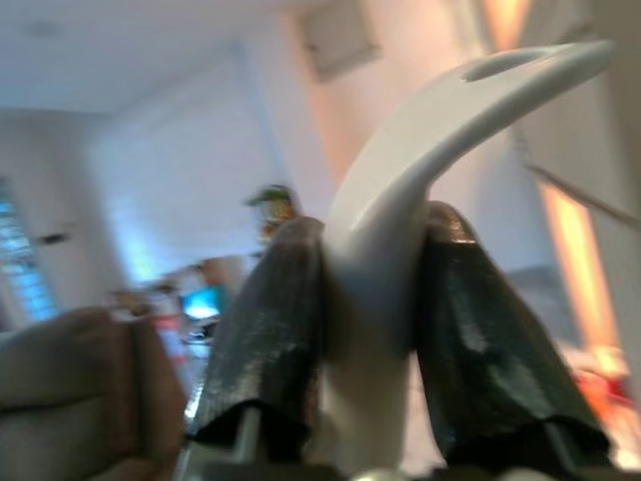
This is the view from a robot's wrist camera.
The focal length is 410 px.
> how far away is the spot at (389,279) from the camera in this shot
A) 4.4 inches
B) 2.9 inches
B)
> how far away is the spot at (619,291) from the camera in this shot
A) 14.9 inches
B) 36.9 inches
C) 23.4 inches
B)
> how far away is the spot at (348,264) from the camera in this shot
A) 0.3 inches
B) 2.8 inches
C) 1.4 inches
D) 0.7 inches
B)
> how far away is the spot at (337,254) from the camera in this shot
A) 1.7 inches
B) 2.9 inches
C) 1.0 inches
B)
